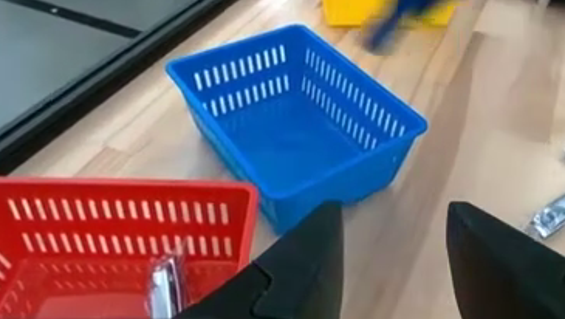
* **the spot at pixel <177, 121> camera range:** 402mm
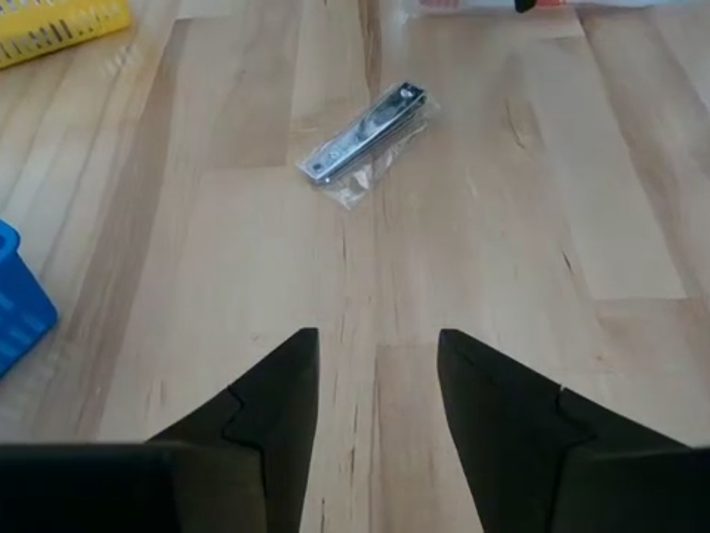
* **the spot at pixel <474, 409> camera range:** 85mm
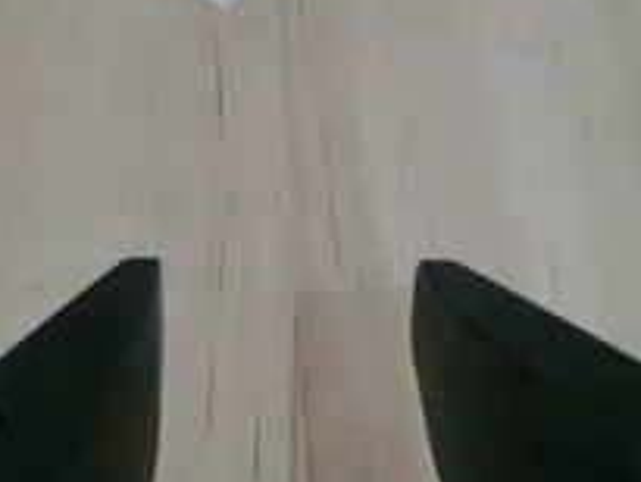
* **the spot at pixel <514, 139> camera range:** 218mm
